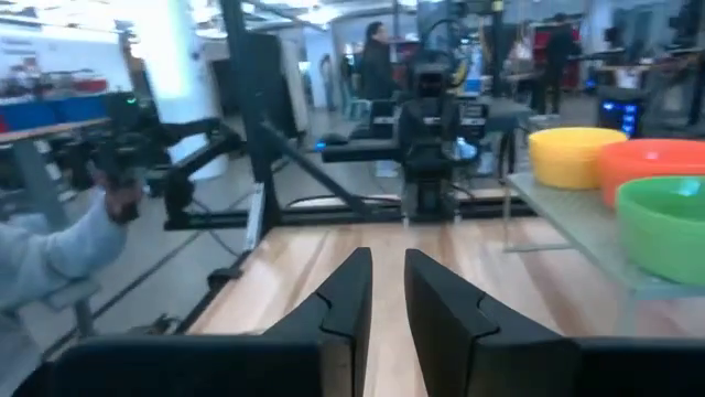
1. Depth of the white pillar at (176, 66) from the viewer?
about 357.7 cm
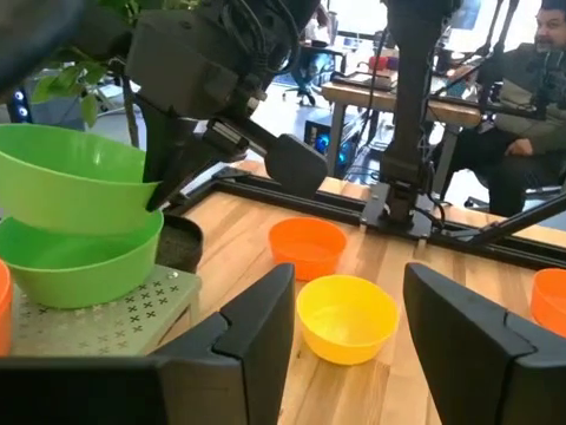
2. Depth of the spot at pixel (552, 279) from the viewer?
about 52.8 cm
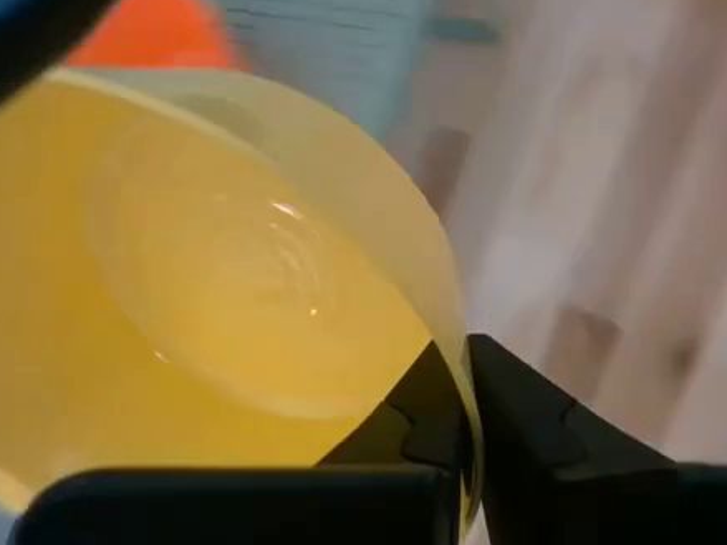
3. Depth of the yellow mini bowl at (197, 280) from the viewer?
about 14.5 cm
